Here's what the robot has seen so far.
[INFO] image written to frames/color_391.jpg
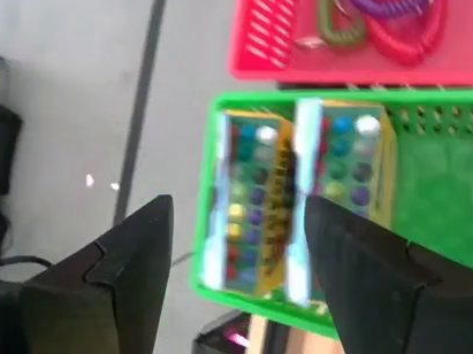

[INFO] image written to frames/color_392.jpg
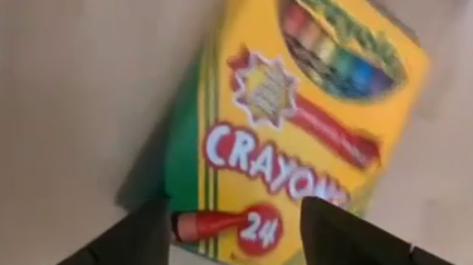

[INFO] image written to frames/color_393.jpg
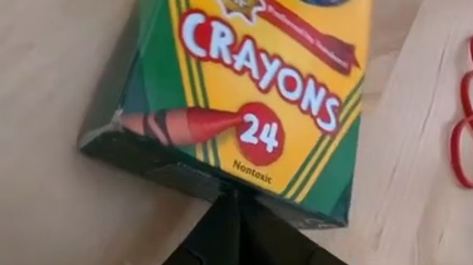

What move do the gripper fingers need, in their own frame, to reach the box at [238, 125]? That's 0.1 cm left, 2.7 cm up and 0.2 cm back.
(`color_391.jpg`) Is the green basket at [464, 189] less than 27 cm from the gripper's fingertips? yes
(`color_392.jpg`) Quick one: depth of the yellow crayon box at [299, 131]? It's roughly 12.4 cm from the lens.
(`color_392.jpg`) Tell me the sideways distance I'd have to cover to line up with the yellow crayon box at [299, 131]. 2.0 cm right, more or less.
